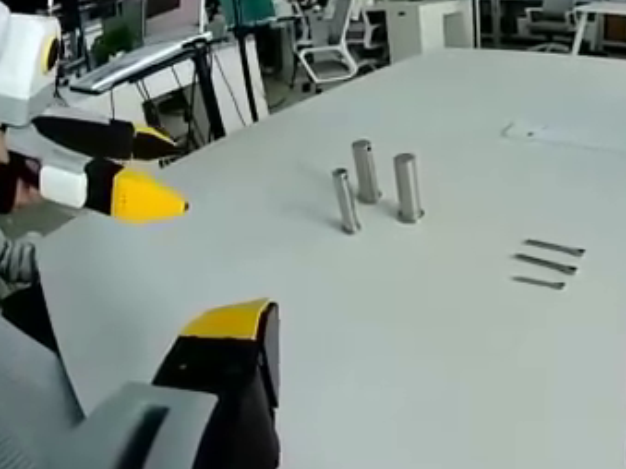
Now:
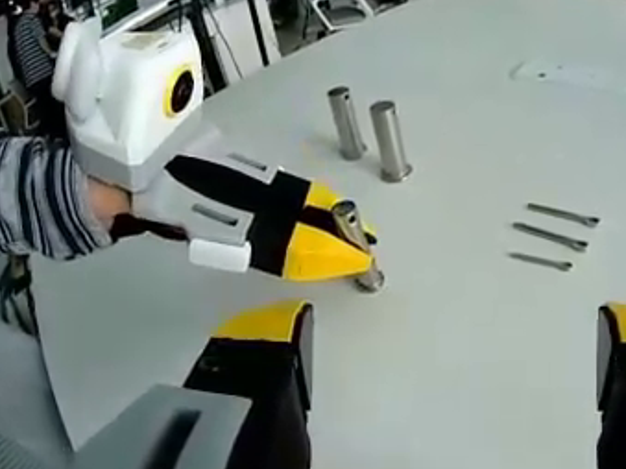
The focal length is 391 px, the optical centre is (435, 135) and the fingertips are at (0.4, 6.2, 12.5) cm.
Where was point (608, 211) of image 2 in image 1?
[593, 245]
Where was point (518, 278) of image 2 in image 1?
[521, 299]
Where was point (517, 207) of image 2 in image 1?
[518, 242]
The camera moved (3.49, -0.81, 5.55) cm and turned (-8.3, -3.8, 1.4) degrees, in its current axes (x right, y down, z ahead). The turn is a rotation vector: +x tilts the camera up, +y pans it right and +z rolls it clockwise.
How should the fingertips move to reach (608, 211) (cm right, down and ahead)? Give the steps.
Same point in image 1: (593, 245)
Lens distortion: too large to triangulate
Depth by eye ≈ 25.5 cm
Right of the camera ≈ 12.3 cm
Down from the camera ≈ 5.4 cm
Offset = (right, down, depth) - fingertips = (12.3, 5.4, 25.5) - (0.4, 6.2, 12.5) = (11.9, -0.8, 13.0) cm
Between the fingers? no
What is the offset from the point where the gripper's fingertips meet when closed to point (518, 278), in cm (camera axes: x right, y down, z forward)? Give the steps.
Same point in image 1: (521, 299)
Lens distortion: too large to triangulate
Depth by eye ≈ 21.9 cm
Right of the camera ≈ 5.0 cm
Down from the camera ≈ 8.5 cm
Offset = (right, down, depth) - fingertips = (5.0, 8.5, 21.9) - (0.4, 6.2, 12.5) = (4.6, 2.3, 9.4) cm
Between the fingers? no
